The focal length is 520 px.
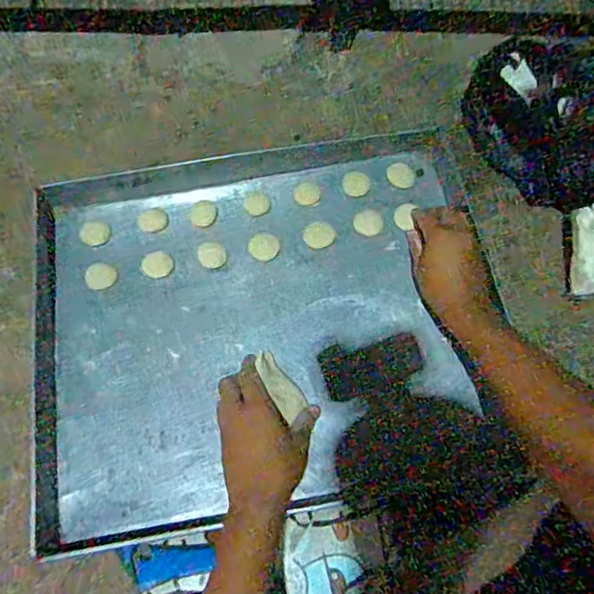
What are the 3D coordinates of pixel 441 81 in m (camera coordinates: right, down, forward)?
(0.202, -0.301, 0.732)

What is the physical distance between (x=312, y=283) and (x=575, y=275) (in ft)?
1.062

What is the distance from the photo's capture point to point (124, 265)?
0.640m

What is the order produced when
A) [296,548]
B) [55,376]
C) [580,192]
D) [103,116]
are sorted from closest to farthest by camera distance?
1. [296,548]
2. [55,376]
3. [580,192]
4. [103,116]

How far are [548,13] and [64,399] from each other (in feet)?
2.344

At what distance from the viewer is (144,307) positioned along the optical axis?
2.051ft

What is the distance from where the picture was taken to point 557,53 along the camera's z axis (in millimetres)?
645

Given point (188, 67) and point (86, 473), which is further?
point (188, 67)

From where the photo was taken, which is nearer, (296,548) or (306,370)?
(296,548)

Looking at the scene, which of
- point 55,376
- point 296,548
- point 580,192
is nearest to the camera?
point 296,548

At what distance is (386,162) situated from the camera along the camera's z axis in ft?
2.238

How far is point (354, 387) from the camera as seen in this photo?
59.7 cm

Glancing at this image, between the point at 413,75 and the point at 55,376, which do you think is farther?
the point at 413,75

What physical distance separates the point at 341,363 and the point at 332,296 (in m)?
0.082

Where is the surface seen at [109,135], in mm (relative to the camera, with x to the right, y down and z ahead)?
(-258, -223, 724)

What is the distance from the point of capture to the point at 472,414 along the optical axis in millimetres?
542

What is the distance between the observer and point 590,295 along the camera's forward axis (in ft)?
2.064

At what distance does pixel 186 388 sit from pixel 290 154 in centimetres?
33.0

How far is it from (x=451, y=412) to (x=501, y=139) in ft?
1.221

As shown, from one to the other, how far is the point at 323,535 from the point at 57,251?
1.471ft

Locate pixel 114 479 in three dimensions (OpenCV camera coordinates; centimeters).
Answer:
(-19.2, 19.2, 55.0)

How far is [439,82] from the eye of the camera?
73.3cm

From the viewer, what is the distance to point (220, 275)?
0.641 metres
